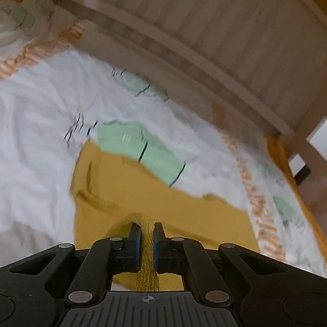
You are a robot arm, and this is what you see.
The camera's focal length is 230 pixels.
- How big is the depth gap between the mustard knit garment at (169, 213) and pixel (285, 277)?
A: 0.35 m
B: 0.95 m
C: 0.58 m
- A
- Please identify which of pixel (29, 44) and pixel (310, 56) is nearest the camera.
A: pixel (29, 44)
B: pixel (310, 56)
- A
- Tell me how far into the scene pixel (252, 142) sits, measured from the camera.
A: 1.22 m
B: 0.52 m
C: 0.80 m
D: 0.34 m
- A
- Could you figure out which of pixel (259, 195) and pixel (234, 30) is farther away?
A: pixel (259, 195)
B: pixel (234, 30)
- B
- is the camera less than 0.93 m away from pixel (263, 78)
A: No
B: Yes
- A
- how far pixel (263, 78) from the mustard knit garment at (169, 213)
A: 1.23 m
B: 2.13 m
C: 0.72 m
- A
